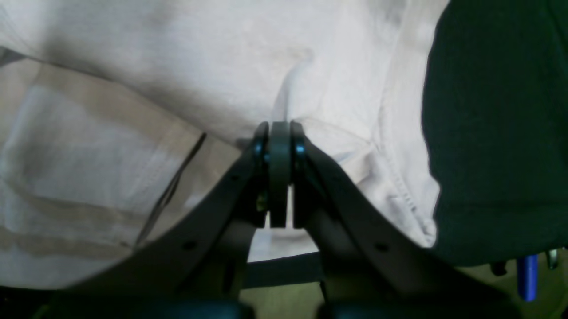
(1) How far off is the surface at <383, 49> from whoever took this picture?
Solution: around 13.6cm
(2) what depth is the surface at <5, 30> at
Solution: around 10.3cm
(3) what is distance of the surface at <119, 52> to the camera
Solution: around 11.1cm
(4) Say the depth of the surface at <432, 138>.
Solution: around 15.9cm
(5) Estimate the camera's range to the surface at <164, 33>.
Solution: around 11.3cm
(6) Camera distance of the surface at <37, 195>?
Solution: around 13.2cm
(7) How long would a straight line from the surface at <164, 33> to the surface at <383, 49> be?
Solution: around 11.4cm
